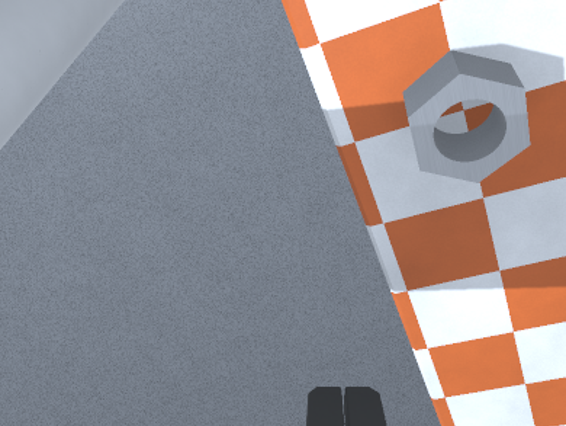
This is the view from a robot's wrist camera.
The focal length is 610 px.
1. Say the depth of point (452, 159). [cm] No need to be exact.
around 22cm
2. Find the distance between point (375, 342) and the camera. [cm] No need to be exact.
around 123cm
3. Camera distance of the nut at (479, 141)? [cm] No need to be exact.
around 23cm
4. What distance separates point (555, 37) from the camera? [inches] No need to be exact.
around 8in
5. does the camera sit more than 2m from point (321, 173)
no
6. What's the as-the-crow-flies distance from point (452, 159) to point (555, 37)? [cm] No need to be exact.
around 5cm
